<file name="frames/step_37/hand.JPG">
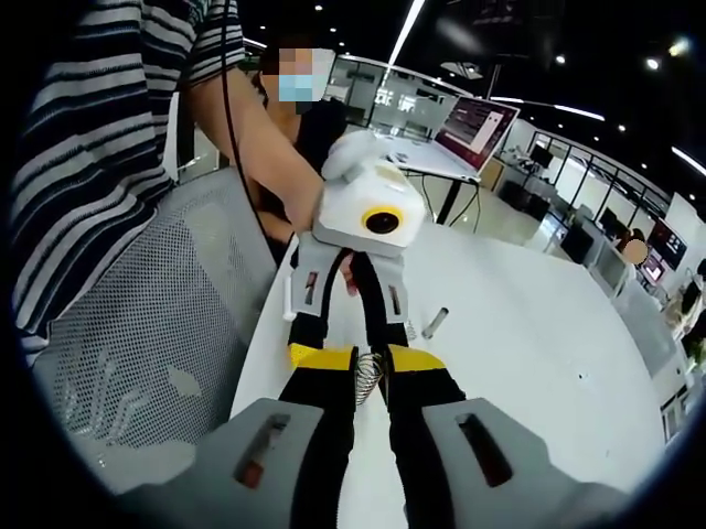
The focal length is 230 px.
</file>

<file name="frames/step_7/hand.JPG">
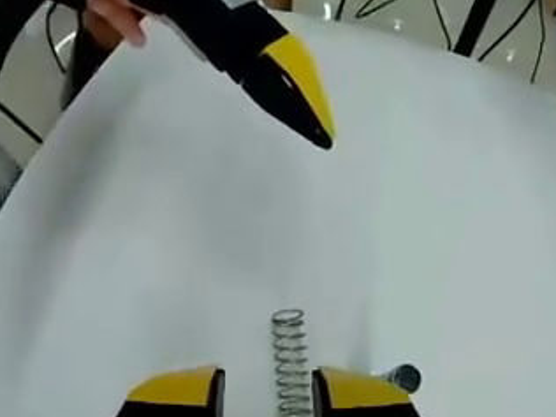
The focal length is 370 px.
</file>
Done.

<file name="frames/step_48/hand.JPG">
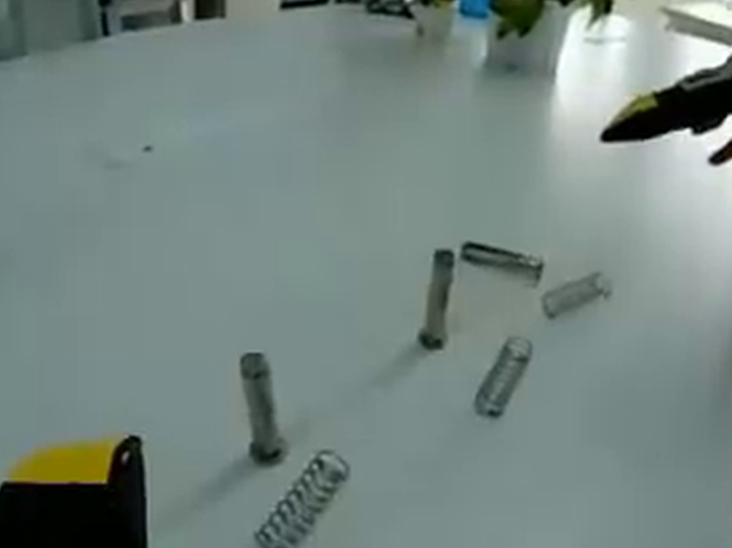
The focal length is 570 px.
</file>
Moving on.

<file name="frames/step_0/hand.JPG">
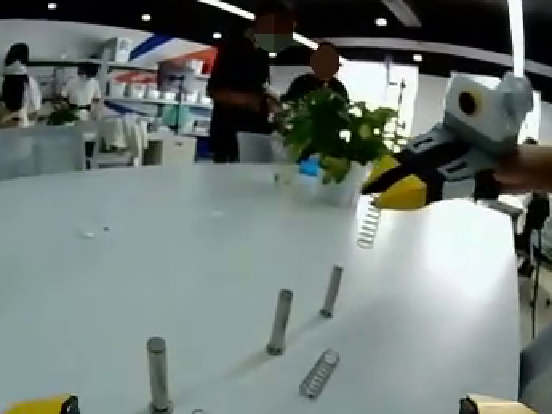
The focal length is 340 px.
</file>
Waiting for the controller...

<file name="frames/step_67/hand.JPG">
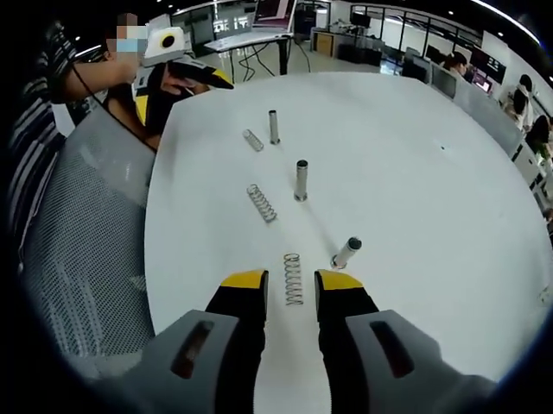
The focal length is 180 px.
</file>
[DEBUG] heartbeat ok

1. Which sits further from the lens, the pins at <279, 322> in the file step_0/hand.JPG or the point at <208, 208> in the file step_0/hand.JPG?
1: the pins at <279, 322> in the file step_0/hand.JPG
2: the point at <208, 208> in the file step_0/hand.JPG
2
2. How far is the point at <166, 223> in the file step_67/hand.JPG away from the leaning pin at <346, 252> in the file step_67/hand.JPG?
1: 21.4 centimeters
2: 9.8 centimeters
1
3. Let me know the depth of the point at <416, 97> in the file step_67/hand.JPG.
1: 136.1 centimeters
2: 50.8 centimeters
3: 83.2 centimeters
2
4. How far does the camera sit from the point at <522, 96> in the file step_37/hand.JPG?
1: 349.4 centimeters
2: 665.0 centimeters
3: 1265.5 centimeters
1
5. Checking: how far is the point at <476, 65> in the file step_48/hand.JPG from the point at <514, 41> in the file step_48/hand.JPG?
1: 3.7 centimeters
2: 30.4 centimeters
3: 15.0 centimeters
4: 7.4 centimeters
4
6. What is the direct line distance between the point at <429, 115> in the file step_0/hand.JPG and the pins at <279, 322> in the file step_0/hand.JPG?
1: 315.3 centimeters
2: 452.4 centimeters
2
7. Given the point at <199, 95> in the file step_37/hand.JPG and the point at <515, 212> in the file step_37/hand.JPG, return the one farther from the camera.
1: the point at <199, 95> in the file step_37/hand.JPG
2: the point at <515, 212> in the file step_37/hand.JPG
2
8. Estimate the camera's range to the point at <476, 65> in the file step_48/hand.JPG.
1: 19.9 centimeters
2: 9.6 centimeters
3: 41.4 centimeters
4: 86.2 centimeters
4
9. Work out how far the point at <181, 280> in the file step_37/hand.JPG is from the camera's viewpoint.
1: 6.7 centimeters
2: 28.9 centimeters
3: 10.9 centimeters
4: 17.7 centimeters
4
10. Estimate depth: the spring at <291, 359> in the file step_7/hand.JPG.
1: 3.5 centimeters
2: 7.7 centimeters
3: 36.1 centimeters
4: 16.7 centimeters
4
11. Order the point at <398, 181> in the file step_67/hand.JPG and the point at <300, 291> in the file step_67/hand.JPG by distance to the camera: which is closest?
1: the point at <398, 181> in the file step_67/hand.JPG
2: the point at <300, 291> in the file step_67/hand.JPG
2
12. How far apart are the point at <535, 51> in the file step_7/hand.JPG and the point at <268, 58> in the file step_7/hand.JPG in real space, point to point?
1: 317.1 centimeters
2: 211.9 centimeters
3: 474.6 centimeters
1
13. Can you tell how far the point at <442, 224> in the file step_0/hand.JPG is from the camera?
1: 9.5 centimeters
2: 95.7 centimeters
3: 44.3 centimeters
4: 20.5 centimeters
2
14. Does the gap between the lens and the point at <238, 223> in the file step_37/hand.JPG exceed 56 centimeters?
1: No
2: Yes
1
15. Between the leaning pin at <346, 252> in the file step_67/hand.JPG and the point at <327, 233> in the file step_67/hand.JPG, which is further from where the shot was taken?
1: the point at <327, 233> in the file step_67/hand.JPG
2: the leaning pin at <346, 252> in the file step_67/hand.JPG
1
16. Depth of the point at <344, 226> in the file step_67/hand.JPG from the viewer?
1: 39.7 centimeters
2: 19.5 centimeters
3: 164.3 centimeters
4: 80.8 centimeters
2
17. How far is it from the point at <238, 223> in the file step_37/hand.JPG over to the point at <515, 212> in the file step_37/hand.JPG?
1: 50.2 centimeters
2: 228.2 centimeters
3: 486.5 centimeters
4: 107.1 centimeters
3
